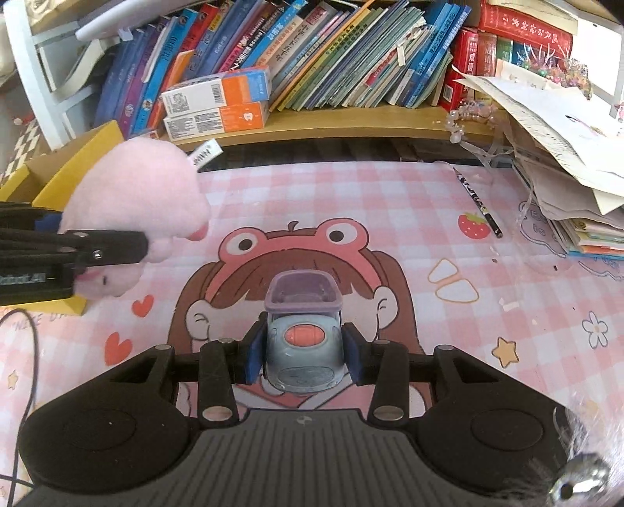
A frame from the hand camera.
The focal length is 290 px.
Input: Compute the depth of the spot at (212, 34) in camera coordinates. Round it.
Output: Looks like 0.30m.
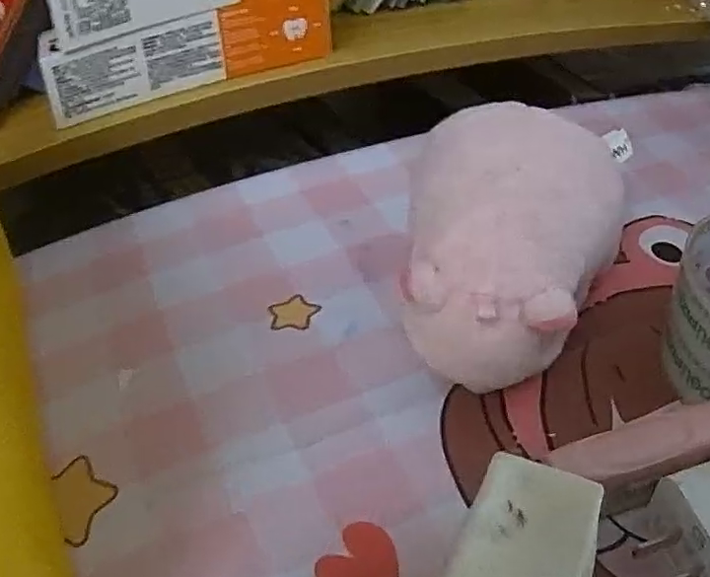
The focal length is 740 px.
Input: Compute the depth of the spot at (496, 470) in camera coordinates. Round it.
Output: Looks like 0.18m.
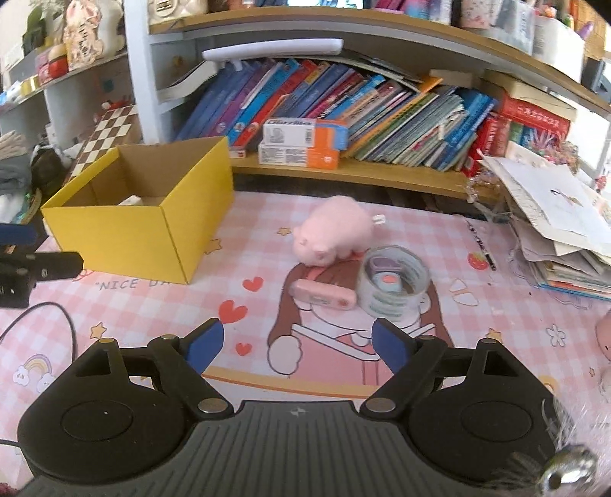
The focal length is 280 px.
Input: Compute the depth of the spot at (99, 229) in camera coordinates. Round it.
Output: Looks like 0.30m.
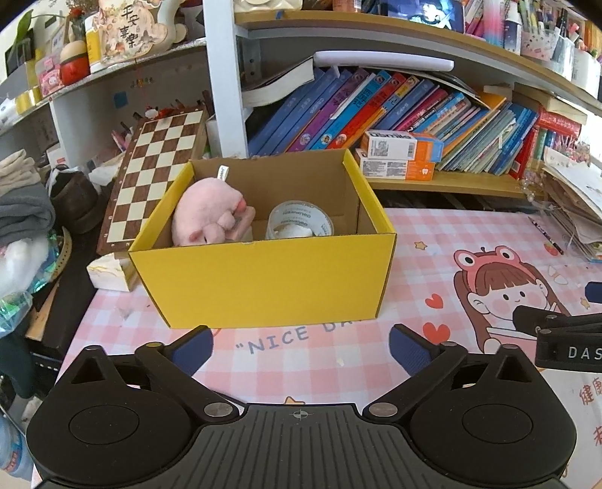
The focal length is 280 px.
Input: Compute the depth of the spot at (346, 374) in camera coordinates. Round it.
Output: Looks like 0.26m.
